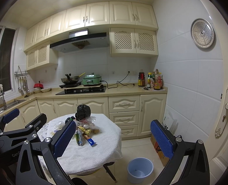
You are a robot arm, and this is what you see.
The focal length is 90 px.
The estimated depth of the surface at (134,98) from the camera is 1.067 m.
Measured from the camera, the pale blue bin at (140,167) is 0.652 m away.
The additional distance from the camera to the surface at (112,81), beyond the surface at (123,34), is 0.459 m.
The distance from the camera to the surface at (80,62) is 1.470 m.
